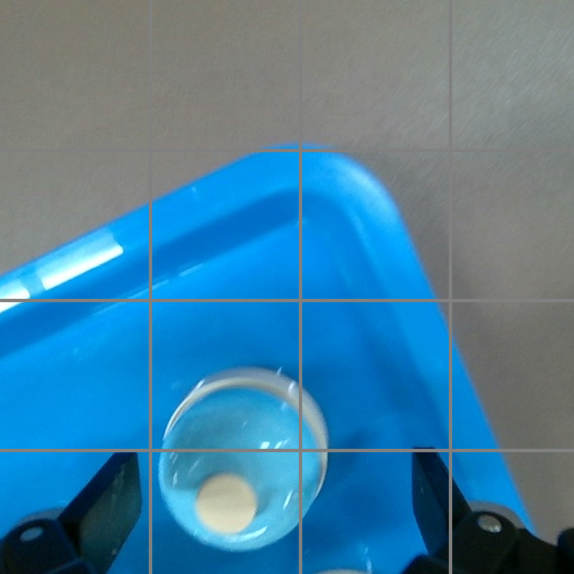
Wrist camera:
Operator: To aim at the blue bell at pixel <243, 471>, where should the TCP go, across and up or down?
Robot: Correction is 1.1 cm left and 0.2 cm down.
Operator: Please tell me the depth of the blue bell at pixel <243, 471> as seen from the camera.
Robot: That's 15.8 cm.
